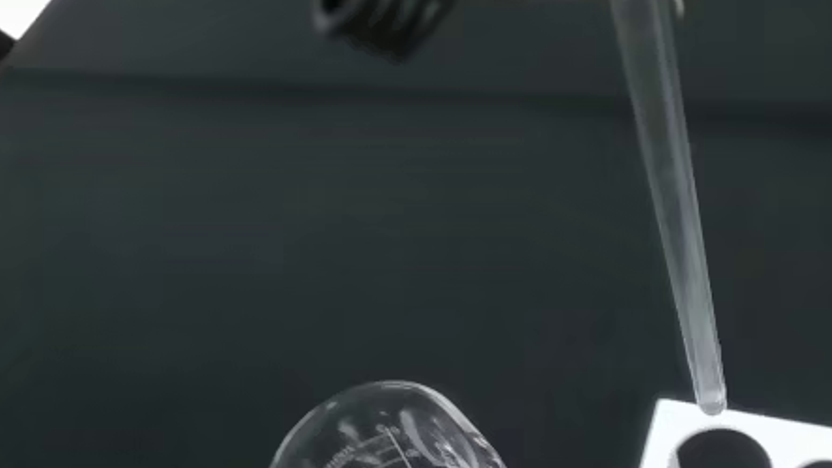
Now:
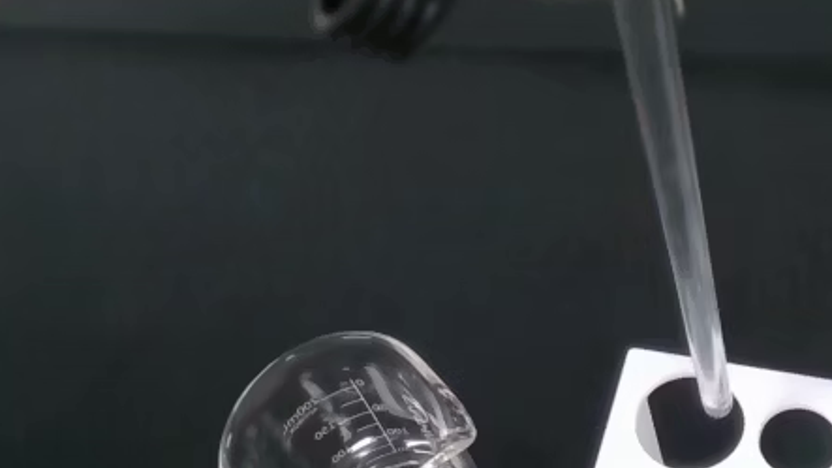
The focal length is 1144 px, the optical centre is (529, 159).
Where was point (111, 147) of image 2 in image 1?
[140, 190]
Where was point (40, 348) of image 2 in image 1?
[72, 390]
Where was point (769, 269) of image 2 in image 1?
[788, 317]
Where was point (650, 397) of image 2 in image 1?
[680, 449]
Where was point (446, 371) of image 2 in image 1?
[472, 415]
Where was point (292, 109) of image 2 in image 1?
[317, 154]
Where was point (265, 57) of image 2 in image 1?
[291, 102]
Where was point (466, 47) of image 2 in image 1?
[488, 94]
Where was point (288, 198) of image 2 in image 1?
[314, 242]
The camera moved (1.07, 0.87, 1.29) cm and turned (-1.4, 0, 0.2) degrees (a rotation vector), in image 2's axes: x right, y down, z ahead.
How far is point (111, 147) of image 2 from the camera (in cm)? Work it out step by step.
Match in image 1: (140, 190)
Lens distortion: small
With the camera's turn undone = (140, 190) rotated by (1.4, 0, -0.2) degrees = (140, 163)
Parallax in x = 140 - 111 = 29 px
Pixels from centre = 140 - 529 = -389 px
Depth = (focal length · move right - pixels from centre · move ahead) / parallax = (1144 · 1.07 - (-389) · 1.29) / 29 = (1224.08 - (-501.81)) / 29 = 1725.89 / 29 = 59.5 cm
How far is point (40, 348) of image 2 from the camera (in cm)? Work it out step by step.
Match in image 1: (72, 390)
Lens distortion: small
With the camera's turn undone = (72, 390) rotated by (1.4, 0, -0.2) degrees = (75, 363)
Parallax in x = 75 - 40 = 35 px
Pixels from centre = 75 - 529 = -454 px
Depth = (focal length · move right - pixels from centre · move ahead) / parallax = (1144 · 1.07 - (-454) · 1.29) / 35 = (1224.08 - (-585.66)) / 35 = 1809.74 / 35 = 51.7 cm
